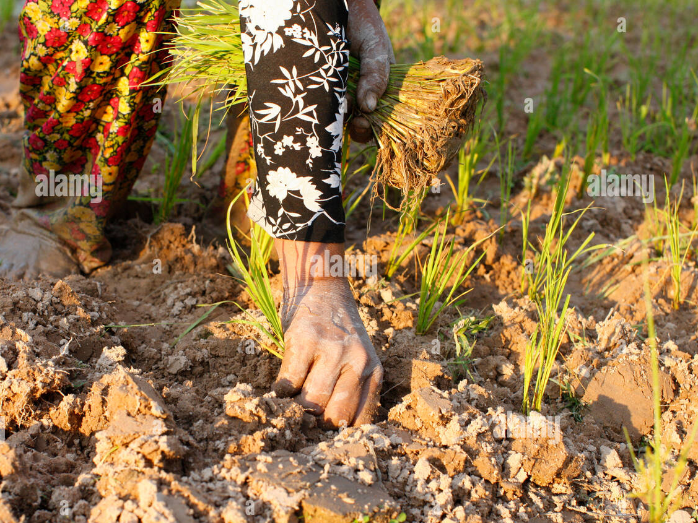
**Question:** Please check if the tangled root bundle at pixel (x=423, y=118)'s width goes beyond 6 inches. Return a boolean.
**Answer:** false

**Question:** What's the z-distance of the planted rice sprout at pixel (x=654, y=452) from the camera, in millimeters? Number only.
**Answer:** 783

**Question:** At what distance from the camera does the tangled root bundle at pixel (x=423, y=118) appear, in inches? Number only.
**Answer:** 34.6

